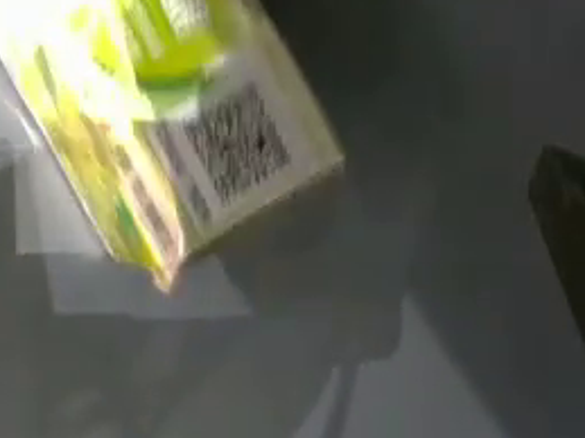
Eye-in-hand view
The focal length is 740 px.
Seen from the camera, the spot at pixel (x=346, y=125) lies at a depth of 0.179 m.
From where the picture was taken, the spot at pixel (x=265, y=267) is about 0.170 m away.
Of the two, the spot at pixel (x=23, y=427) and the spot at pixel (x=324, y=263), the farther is the spot at pixel (x=324, y=263).
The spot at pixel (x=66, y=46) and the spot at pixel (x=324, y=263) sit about 0.087 m from each other.
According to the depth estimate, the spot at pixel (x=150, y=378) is 0.158 m from the camera.
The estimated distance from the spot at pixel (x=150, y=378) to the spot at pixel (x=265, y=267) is 0.035 m.
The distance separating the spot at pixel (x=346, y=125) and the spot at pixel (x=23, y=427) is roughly 0.098 m.
